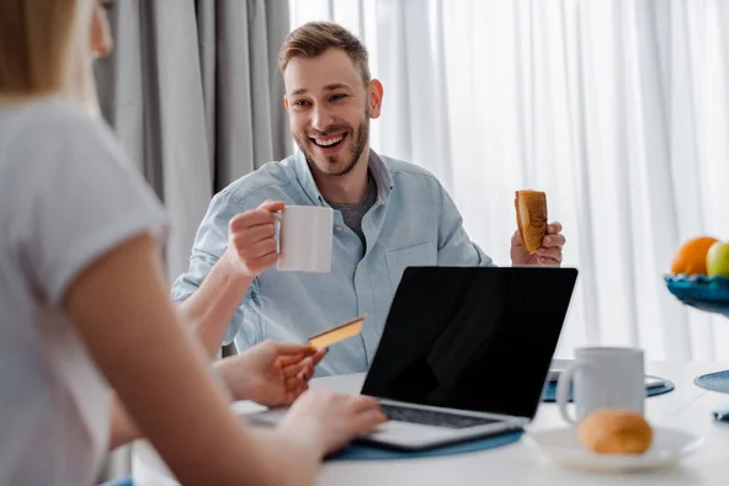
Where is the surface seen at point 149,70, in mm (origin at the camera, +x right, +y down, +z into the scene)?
(-701, -562, 2764)

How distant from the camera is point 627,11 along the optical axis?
11.4 ft

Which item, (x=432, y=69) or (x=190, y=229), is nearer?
(x=190, y=229)

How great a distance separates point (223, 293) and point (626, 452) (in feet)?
3.10

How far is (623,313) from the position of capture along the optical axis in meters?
3.42

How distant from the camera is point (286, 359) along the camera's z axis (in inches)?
50.6

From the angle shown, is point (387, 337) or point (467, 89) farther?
point (467, 89)

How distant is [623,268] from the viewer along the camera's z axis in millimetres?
3422

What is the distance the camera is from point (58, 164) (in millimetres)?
615

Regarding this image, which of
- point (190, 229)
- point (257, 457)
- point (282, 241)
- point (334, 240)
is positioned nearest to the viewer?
point (257, 457)

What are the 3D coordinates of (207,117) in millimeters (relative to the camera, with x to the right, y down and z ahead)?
(-521, -417, 2811)

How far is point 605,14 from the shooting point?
347cm

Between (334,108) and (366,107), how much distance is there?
0.42 ft

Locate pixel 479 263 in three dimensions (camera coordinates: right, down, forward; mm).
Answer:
(316, 57, 2327)

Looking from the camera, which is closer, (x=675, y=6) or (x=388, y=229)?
(x=388, y=229)

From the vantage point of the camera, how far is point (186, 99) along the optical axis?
107 inches

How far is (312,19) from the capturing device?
3.14 m

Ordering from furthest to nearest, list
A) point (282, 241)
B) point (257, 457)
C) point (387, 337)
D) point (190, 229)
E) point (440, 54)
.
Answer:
point (440, 54), point (190, 229), point (282, 241), point (387, 337), point (257, 457)

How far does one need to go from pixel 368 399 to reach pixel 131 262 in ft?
1.70

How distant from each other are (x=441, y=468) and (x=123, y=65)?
2.08 meters

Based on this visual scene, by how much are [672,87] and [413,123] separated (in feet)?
3.74

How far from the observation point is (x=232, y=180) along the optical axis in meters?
2.80

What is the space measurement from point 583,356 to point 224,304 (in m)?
0.79
